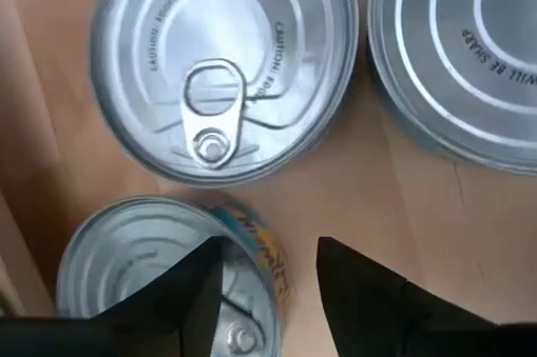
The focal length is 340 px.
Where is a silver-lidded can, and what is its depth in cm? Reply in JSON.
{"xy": [221, 74], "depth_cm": 10.2}
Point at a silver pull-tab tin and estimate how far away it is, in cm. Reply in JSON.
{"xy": [211, 130], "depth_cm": 10.4}
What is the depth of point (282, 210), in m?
0.132
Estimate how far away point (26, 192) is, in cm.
17.3
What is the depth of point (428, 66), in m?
0.084
